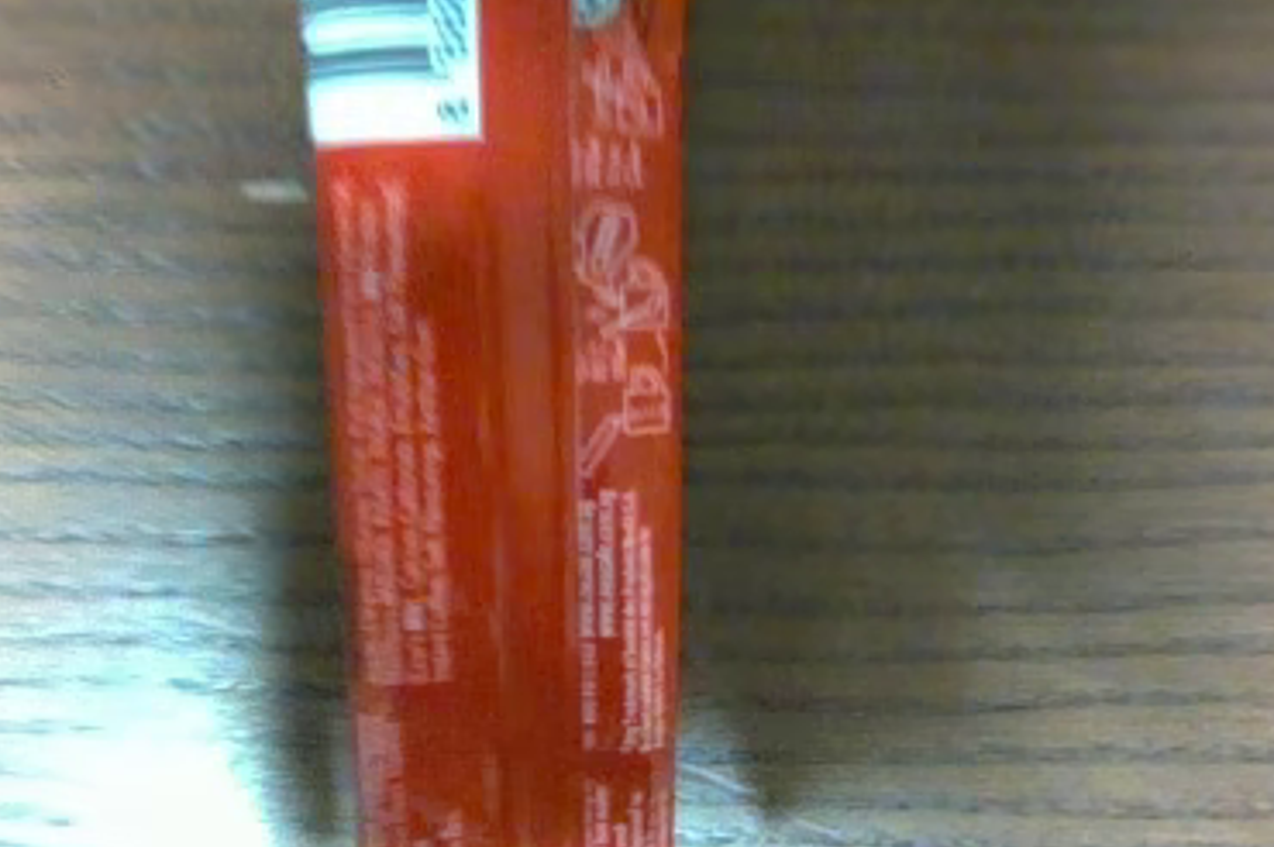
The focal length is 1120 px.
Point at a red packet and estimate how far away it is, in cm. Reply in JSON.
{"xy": [494, 46], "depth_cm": 7.8}
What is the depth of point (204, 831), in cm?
10.8
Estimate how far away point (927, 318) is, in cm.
9.7
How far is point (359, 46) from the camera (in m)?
0.078
